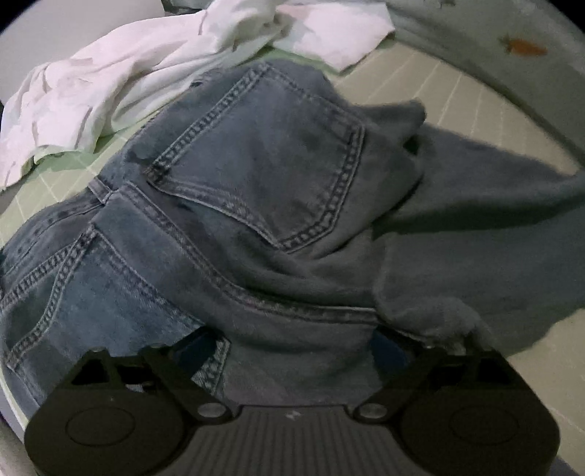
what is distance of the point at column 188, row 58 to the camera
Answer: Maybe 20.9 cm.
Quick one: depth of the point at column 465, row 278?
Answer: Around 17.0 cm.
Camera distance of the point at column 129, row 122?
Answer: Maybe 21.5 cm.
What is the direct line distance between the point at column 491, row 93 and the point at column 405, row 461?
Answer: Estimated: 49.9 cm.
